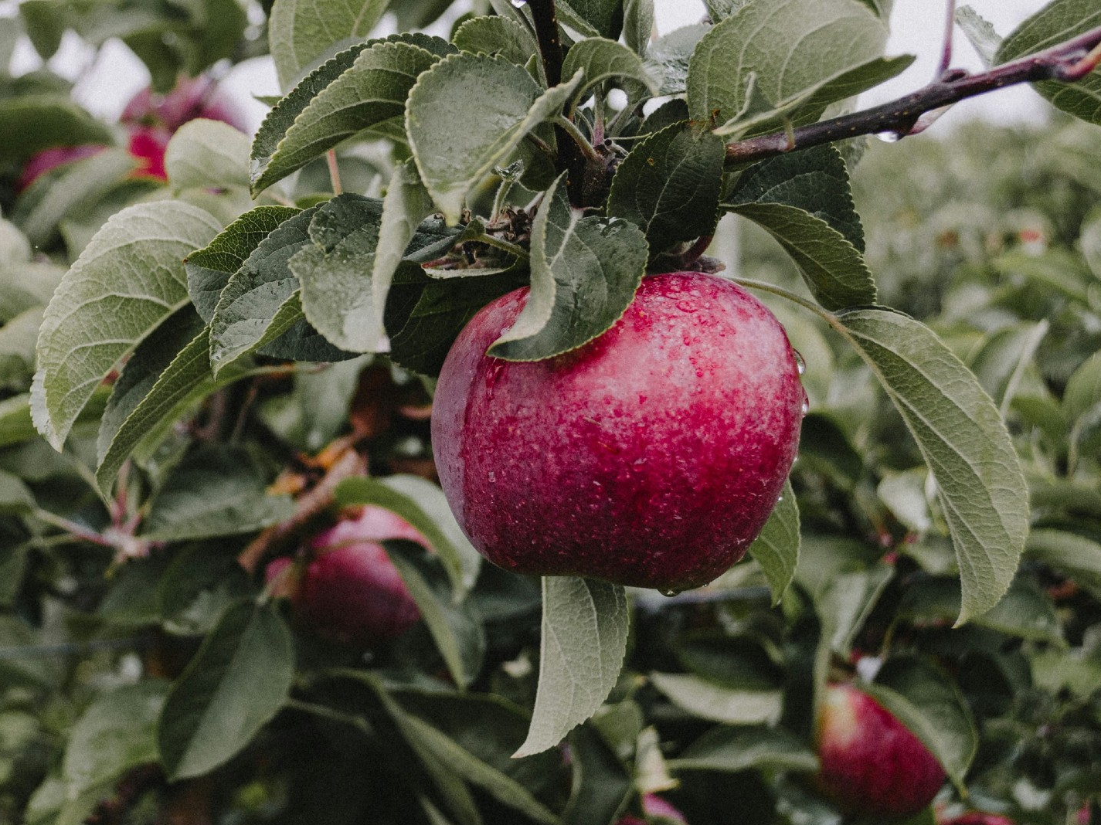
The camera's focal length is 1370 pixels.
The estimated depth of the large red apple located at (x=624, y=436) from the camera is 28.3 cm.
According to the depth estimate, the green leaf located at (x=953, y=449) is 30.8 cm from the camera.
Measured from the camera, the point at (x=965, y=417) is 30.2 cm away.
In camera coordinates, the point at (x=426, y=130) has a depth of 26.5 cm.
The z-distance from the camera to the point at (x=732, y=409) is 28.8 cm.
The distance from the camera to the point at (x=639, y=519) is 28.7 cm.
